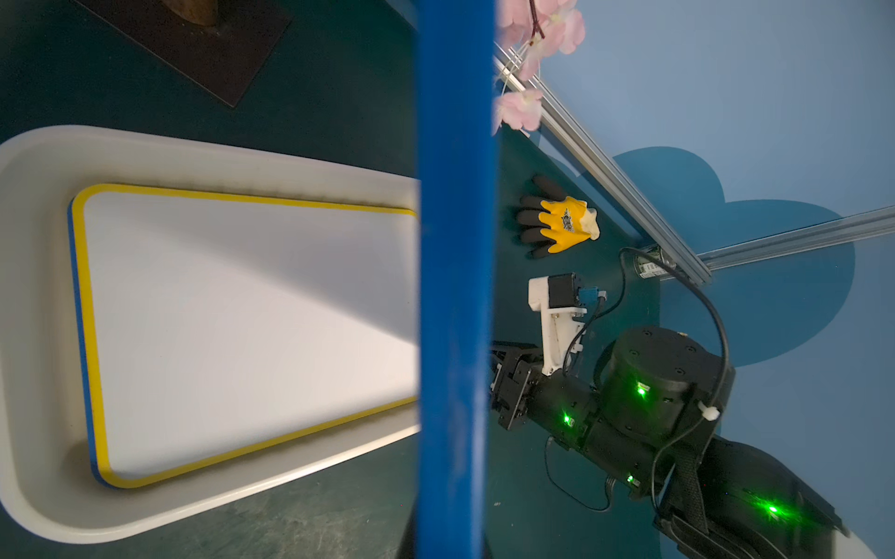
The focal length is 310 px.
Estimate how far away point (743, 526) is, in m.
0.201
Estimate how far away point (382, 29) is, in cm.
42.9
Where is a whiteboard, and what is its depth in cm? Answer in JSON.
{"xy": [247, 301], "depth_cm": 23.1}
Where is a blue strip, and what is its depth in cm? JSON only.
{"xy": [82, 346], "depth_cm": 18.4}
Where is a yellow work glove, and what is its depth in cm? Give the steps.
Location: (561, 220)
Edges: (541, 175), (566, 248)
Size in pixels = sqrt((566 - 541)^2 + (248 - 175)^2) = 77 px
Physical size ≈ 13.1 cm
Distance from the camera = focal length * physical size / size in pixels = 310 * 13.1 / 77 = 52.7 cm
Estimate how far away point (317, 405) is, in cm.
24.8
